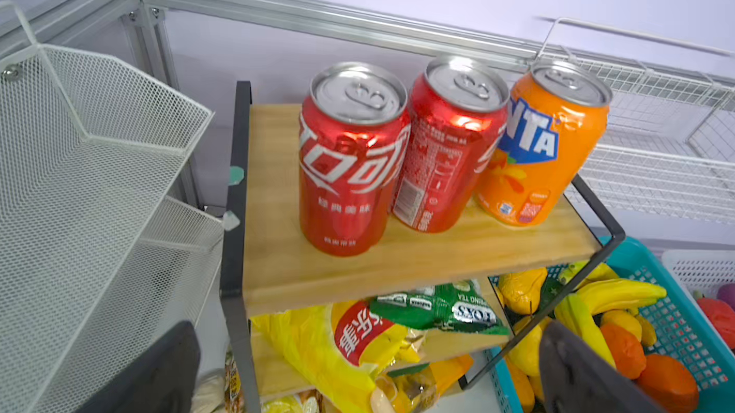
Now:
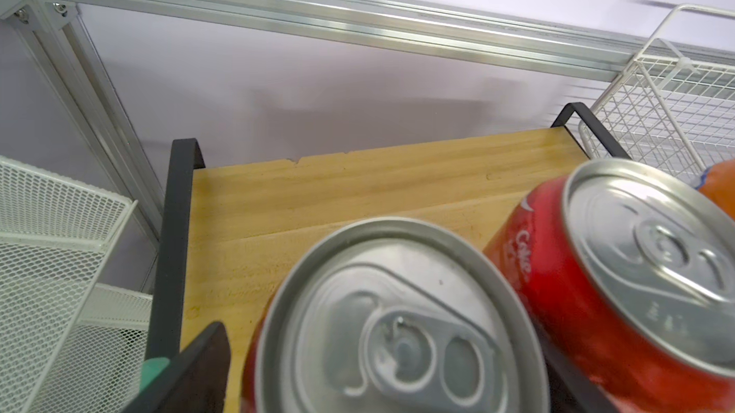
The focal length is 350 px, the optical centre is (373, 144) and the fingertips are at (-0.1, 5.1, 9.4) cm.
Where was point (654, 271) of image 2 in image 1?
[459, 88]
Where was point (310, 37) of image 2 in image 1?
[318, 36]
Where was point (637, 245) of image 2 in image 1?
[454, 81]
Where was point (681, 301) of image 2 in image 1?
[469, 94]
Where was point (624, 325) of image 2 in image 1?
[444, 101]
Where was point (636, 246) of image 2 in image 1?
[454, 82]
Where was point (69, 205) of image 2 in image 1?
[169, 115]
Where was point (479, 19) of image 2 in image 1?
[433, 27]
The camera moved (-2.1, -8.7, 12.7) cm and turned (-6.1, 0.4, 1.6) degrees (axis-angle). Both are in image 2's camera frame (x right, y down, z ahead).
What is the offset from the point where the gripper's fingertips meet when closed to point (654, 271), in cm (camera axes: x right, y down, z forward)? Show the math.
Match in image 1: (459, 88)
Lens distortion: small
Without the rotation = (459, 88) rotated by (6.1, -0.4, -1.6) degrees = (456, 47)
Disparity in y = 47 - 271 = -224 px
Pixels from centre = 47 - 144 = -97 px
Depth = (focal length × move down - pixels from centre × move ahead) / disparity = (350 × (-8.7) - (-97) × 12.7) / (-224) = (-3045 - (-1231.9)) / (-224) = -1813.1 / (-224) = 8.1 cm
Right of the camera = (x - centre x) × depth / focal length = (654 - 373) × 8.1 / 350 = 6.5 cm
Down from the camera = (y - centre y) × depth / focal length = (271 - 144) × 8.1 / 350 = 2.9 cm
From the fingertips = (right, down, depth) - fingertips = (6.5, 2.9, 8.1) - (-0.1, 5.1, 9.4) = (6.6, -2.2, -1.3) cm
Between the fingers? no
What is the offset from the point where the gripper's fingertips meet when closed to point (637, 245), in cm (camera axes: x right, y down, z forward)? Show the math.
Match in image 1: (454, 81)
Lens distortion: small
Without the rotation = (454, 81) rotated by (6.1, -0.4, -1.6) degrees = (451, 39)
Disparity in y = 39 - 245 = -206 px
Pixels from centre = 39 - 144 = -105 px
Depth = (focal length × move down - pixels from centre × move ahead) / disparity = (350 × (-8.7) - (-105) × 12.7) / (-206) = (-3045 - (-1333.5)) / (-206) = -1711.5 / (-206) = 8.3 cm
Right of the camera = (x - centre x) × depth / focal length = (637 - 373) × 8.3 / 350 = 6.3 cm
Down from the camera = (y - centre y) × depth / focal length = (245 - 144) × 8.3 / 350 = 2.4 cm
From the fingertips = (right, down, depth) - fingertips = (6.3, 2.4, 8.3) - (-0.1, 5.1, 9.4) = (6.4, -2.7, -1.1) cm
Between the fingers? no
